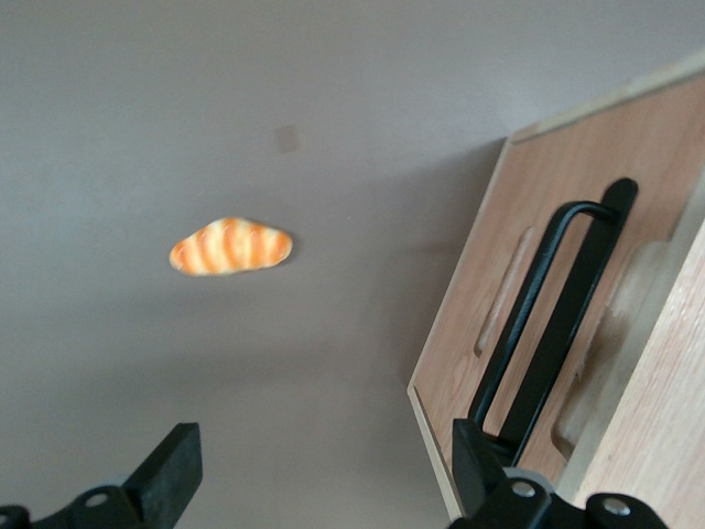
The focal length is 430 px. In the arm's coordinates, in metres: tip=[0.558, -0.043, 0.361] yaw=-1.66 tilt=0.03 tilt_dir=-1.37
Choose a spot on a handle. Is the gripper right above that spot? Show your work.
Handle: at (552, 330)
Where the gripper would land: (334, 268)
Offset right in the picture ≈ 0.144 m
Offset up in the picture ≈ -0.005 m
Picture right, in the arm's axes = (cos(yaw), sin(yaw)) = (cos(-1.66), sin(-1.66)) = (-0.089, -0.996)
Picture up, in the arm's axes = (-sin(yaw), cos(yaw)) = (0.996, -0.089)
Move = offset right * picture right + offset up * picture up = 0.144 * (-0.089, -0.996) + (-0.005) * (0.996, -0.089) = (-0.018, -0.143) m
Target = tip + move = (0.558, -0.043) + (-0.018, -0.143) = (0.540, -0.186) m
Length of the move = sqrt((-0.018)^2 + (-0.143)^2) = 0.144 m
Lined up (within 0.02 m)? 0.144 >= 0.02, so no
